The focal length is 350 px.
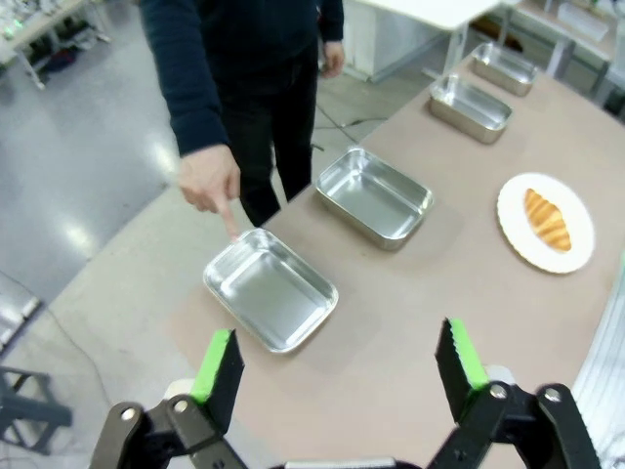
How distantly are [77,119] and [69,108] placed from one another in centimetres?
28.5

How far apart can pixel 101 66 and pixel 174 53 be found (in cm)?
320.2

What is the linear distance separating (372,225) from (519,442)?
0.529m

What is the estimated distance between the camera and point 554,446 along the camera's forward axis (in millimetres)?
67

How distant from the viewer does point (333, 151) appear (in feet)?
6.189

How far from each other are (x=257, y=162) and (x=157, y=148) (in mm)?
1245

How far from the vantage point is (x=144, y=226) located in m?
1.712

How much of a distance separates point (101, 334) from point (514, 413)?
1746 mm

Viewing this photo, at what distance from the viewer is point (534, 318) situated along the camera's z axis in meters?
0.501

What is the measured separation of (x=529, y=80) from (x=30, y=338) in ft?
7.856

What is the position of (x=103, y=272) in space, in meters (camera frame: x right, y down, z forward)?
(-1.068, 0.165, 1.585)

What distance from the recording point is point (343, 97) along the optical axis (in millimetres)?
2109

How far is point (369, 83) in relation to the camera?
2.154 m

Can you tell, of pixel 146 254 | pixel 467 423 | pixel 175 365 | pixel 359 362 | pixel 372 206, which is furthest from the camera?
pixel 146 254

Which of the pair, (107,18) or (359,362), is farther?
(107,18)

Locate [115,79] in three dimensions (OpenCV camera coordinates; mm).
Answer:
(-1708, -1388, 2526)

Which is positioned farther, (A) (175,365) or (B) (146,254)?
(B) (146,254)

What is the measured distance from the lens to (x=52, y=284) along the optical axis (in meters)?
1.552

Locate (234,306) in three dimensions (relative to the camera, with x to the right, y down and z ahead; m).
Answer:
(-0.122, 0.104, 0.540)

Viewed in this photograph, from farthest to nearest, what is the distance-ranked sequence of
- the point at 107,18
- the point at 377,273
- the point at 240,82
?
the point at 107,18
the point at 240,82
the point at 377,273

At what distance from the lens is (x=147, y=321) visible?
145.0 centimetres

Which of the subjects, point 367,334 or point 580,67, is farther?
point 580,67

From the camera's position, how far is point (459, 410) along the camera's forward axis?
0.334 feet
